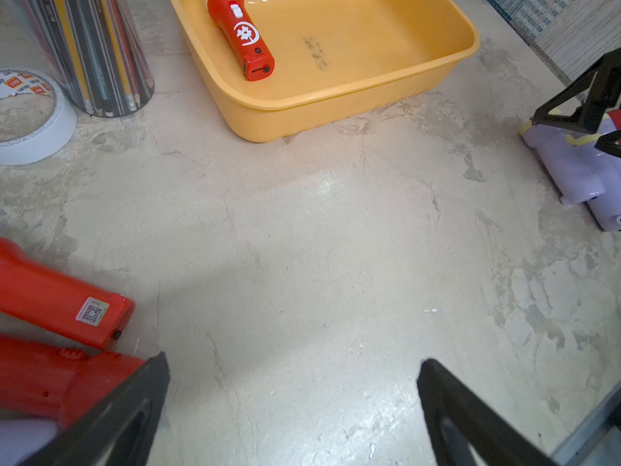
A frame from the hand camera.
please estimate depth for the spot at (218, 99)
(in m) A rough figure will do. Depth: 0.25 m.
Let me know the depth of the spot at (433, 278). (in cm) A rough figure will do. 28 cm or so.
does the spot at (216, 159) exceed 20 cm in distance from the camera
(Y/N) Y
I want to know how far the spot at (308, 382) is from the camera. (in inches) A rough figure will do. Its depth is about 9 in.
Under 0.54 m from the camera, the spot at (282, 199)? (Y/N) Y
